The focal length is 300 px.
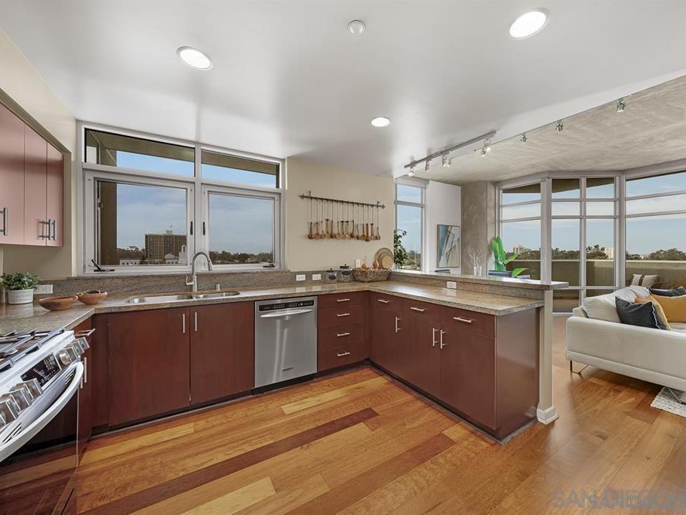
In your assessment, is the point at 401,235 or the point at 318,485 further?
the point at 401,235

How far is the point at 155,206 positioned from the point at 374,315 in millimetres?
2531

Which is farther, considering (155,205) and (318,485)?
(155,205)

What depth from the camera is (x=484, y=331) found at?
6.86 ft

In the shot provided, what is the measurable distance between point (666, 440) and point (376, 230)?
3.36 metres

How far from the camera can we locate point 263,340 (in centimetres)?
277

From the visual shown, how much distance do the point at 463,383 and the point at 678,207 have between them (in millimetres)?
6006

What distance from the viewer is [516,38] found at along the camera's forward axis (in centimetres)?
162

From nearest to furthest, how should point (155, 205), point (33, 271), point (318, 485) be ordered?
point (318, 485), point (33, 271), point (155, 205)

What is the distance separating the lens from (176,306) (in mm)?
2372

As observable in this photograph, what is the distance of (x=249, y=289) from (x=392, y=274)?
183cm

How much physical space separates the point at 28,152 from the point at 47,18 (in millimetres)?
810

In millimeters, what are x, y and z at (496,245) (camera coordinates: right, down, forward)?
(3379, -259, 6537)

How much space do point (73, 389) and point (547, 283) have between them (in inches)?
115

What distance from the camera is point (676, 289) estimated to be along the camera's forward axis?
13.0 feet

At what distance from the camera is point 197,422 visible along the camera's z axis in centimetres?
234

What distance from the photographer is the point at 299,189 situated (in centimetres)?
376

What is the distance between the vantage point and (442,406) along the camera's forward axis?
251cm

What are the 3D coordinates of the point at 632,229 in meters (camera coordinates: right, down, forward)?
(5.56, -0.53, 5.70)

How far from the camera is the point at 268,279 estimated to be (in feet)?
11.5

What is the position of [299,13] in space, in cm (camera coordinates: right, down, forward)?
(-21, -119, 147)

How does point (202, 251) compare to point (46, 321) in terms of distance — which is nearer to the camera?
point (46, 321)

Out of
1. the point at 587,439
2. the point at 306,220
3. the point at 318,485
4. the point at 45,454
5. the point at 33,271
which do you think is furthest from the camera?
the point at 306,220
